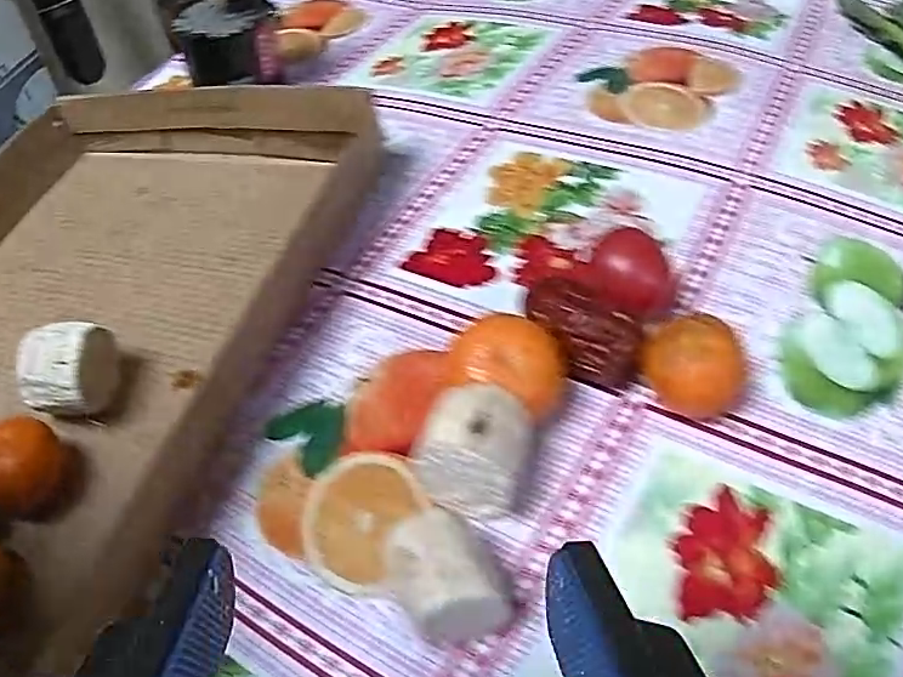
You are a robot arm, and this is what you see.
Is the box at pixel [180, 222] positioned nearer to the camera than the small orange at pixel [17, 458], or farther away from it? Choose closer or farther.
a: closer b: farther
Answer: b
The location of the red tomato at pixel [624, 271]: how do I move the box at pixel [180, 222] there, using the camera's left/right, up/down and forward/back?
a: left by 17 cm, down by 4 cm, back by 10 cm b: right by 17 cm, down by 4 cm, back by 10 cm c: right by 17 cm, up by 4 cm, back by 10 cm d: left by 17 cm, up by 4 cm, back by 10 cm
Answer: b
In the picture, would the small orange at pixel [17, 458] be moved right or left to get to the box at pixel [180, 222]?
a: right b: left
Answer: a
